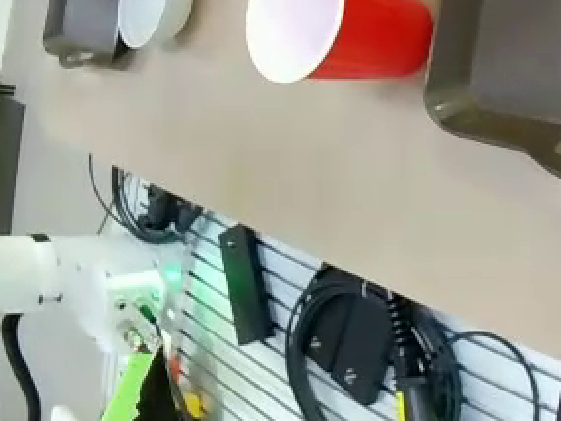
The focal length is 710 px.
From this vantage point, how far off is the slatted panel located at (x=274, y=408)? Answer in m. 0.873 metres or so.
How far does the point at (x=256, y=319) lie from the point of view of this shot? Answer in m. Estimated at 0.888 metres.
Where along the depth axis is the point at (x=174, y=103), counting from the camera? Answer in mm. It's roughly 776 millimetres from the lens.
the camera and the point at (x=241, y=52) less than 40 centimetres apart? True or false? False.
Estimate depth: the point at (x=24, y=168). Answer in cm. Somewhere near 407.7 centimetres.
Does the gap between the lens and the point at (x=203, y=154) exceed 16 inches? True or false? True.
